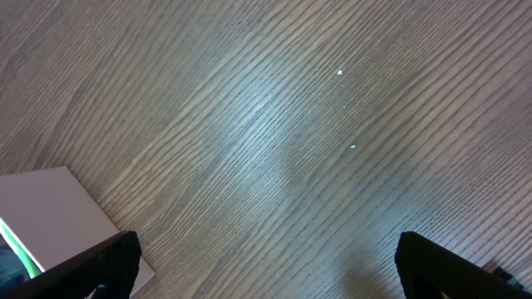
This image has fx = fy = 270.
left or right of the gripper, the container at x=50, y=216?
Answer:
left
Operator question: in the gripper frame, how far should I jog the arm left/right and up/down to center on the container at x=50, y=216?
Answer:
left 22.9 cm, then down 11.3 cm
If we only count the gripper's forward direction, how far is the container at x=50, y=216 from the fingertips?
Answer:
15.6 cm
